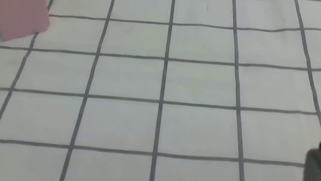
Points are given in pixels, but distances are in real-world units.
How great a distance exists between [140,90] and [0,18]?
0.11 metres

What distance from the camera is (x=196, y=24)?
35.2cm

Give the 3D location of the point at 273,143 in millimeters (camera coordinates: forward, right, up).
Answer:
(278, 67, -31)

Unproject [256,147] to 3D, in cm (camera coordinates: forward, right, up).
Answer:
(27.5, 5.6, -3.3)

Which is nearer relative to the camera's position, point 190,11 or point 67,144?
point 67,144

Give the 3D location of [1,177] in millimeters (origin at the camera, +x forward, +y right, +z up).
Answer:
(258, -89, -48)

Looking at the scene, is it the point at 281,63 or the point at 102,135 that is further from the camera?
the point at 281,63

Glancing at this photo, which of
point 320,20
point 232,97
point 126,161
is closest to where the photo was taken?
point 126,161

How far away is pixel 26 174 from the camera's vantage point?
260 millimetres

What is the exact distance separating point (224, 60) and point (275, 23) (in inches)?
2.35

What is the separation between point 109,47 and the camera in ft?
1.09

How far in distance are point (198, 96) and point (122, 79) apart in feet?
0.17

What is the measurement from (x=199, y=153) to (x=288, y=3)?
16.9 centimetres

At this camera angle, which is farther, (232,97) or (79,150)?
(232,97)

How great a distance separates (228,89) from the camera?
0.31 m

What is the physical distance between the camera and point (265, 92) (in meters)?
0.30

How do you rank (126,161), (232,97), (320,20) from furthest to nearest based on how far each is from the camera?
(320,20), (232,97), (126,161)

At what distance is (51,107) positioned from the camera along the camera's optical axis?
0.29 m

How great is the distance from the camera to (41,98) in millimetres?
298

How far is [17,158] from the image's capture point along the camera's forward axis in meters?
0.27

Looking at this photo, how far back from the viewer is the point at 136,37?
0.34 metres

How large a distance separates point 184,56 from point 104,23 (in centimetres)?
6.9

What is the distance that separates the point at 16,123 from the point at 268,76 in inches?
6.57
